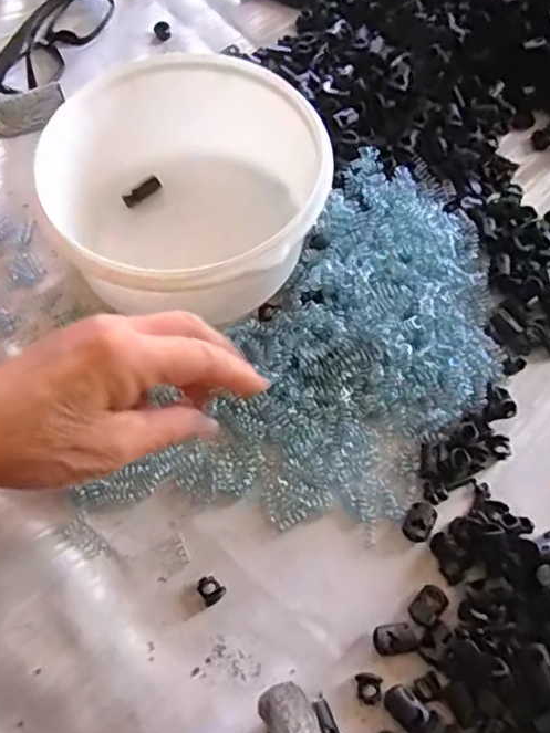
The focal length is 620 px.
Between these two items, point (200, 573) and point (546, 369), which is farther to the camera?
point (546, 369)

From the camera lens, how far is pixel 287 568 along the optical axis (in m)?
0.327

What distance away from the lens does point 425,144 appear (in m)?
0.428

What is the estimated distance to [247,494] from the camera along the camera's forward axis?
33.6cm

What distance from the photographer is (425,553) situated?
13.29 inches

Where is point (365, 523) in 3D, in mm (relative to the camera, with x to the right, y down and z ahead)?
(47, 85, 339)

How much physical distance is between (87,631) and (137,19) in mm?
438

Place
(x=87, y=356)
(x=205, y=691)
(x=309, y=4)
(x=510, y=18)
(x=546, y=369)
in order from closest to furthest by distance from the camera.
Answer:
1. (x=87, y=356)
2. (x=205, y=691)
3. (x=546, y=369)
4. (x=510, y=18)
5. (x=309, y=4)

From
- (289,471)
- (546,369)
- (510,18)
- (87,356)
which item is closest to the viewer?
(87,356)

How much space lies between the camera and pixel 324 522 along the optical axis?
1.106 feet

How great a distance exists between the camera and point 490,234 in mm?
410

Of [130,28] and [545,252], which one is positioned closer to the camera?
[545,252]

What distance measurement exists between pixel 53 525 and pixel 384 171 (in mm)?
297

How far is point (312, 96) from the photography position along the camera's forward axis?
0.430 meters

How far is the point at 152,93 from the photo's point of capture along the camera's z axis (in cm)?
37.0

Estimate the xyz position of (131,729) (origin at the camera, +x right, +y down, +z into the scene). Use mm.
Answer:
(-68, 169, 282)

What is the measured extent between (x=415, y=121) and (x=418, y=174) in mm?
36

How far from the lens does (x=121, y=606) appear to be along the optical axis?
30.6 cm

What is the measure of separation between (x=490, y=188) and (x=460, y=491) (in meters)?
0.206

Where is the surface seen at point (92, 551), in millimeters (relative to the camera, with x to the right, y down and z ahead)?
(-96, 97, 315)

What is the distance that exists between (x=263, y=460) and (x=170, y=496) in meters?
0.055

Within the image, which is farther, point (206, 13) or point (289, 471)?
point (206, 13)

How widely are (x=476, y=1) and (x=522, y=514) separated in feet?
1.137
